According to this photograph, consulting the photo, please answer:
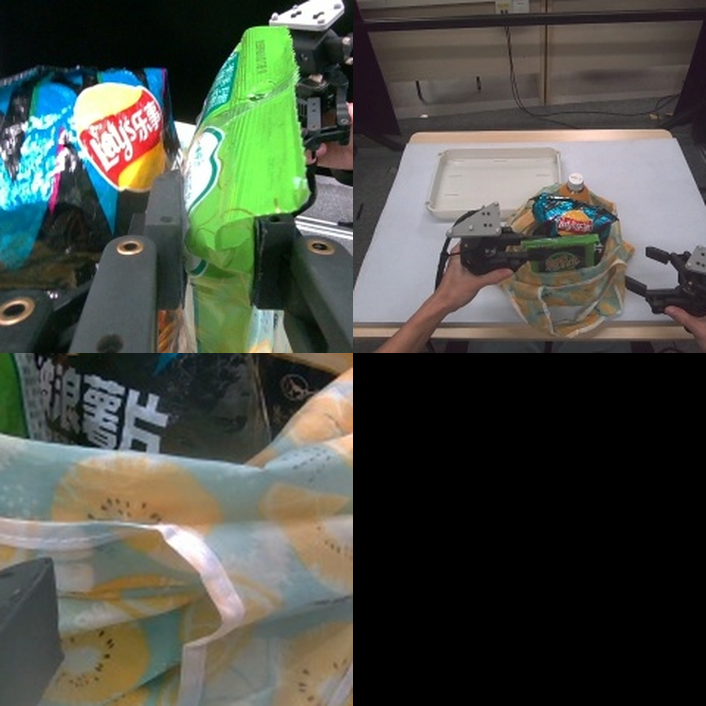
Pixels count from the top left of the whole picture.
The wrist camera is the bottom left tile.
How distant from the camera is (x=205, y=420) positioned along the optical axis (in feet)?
0.45

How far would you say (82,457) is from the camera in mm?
110

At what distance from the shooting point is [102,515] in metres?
0.11

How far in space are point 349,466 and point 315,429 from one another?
0.03 metres

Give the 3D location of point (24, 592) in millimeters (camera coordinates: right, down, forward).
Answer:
(-27, 11, 84)

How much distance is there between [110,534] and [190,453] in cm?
4.5

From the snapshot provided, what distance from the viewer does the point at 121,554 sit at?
111mm

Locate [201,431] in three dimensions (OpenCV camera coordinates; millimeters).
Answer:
(7, -28, 138)

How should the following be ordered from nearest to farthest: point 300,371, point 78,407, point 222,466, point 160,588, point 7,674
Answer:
point 7,674 < point 222,466 < point 160,588 < point 78,407 < point 300,371

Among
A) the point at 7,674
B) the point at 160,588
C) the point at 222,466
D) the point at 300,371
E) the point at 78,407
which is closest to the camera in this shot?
the point at 7,674

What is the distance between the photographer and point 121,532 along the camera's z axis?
10.7 centimetres

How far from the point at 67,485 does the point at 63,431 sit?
0.240ft

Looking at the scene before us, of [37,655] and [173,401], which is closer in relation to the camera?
[37,655]

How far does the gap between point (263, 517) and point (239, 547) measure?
0.01 meters

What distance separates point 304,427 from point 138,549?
3.05 inches

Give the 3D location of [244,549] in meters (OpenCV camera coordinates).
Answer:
(0.018, 0.006, 0.124)

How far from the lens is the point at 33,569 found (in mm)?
93

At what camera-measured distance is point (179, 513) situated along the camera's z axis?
0.11 m

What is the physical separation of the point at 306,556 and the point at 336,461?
2.8cm

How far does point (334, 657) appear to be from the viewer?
0.507ft

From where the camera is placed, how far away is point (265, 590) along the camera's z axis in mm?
124

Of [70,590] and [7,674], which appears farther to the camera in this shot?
[70,590]

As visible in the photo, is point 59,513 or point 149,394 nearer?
point 59,513
